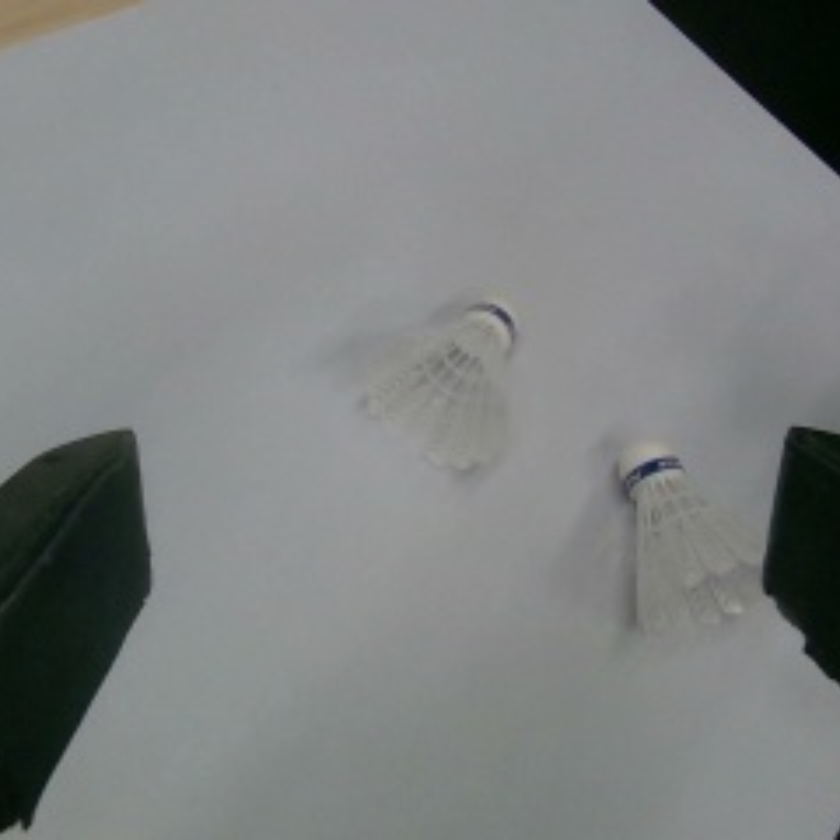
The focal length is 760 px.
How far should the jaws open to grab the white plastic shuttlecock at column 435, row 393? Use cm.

6.1 centimetres.

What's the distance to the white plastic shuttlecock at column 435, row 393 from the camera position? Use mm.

341 millimetres.

